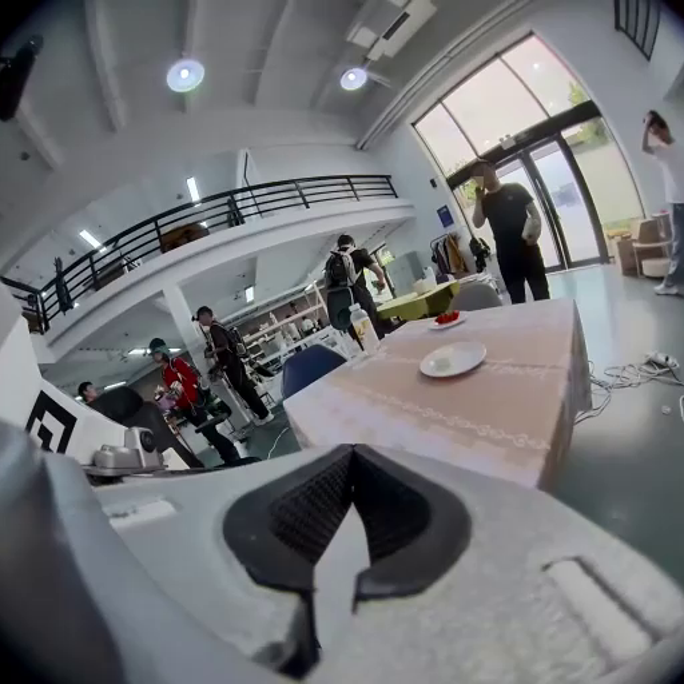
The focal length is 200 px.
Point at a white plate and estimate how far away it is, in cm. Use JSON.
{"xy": [453, 357], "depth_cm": 44.1}
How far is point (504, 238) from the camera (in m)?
1.29
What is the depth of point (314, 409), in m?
0.51
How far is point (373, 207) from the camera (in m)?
3.75
